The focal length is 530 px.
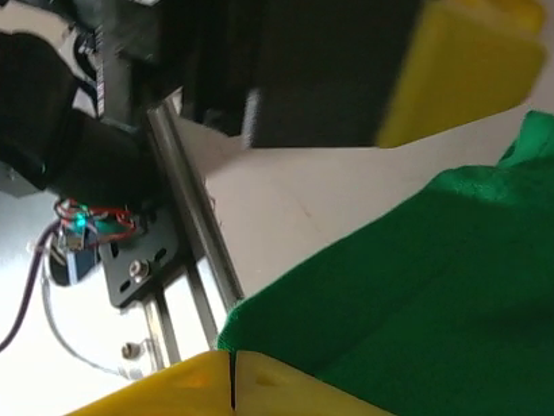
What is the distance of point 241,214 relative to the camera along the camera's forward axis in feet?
1.044

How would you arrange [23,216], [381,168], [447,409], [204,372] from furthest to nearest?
[23,216] > [381,168] > [447,409] > [204,372]

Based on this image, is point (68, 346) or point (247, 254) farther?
point (68, 346)

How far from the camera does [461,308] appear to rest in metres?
0.199

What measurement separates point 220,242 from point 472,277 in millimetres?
159

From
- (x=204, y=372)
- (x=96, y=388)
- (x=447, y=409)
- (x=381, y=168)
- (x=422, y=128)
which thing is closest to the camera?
(x=204, y=372)

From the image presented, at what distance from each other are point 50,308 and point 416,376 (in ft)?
1.027

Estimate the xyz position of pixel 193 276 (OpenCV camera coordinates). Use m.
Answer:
(-0.051, 0.042, 0.323)

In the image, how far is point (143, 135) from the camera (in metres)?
0.382

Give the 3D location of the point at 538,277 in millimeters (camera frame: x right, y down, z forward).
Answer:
(88, 23, 189)

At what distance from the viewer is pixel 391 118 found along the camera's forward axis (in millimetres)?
121

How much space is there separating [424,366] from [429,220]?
55 millimetres

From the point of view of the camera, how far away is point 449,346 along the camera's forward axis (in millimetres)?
197

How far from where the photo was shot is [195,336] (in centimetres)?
30.4

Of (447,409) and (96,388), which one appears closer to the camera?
(447,409)

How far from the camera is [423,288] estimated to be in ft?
0.678

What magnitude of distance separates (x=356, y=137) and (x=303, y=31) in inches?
1.07

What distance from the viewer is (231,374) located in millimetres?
82

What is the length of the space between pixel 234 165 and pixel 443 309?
0.174 metres

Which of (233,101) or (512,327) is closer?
(233,101)

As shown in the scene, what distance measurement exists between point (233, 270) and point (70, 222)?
0.144m

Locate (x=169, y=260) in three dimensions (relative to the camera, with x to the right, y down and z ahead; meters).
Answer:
(-0.067, 0.032, 0.328)

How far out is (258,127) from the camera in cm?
13.4
